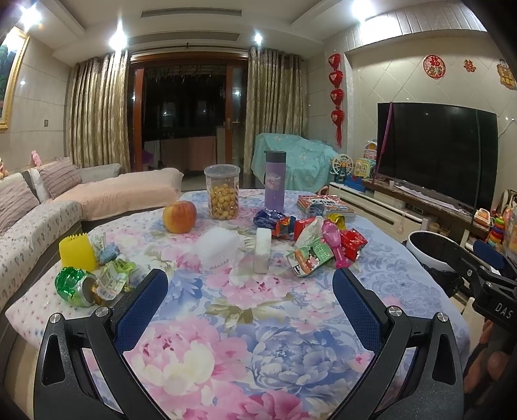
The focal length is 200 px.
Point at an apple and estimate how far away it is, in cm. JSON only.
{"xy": [179, 216], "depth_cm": 45.9}
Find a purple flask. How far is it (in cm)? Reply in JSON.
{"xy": [275, 181], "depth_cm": 57.3}
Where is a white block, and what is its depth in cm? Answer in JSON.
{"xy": [262, 255], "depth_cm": 32.0}
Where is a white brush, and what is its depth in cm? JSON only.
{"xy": [220, 249], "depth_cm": 34.5}
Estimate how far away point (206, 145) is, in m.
3.54
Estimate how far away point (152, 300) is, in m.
0.09
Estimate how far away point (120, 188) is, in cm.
146.2
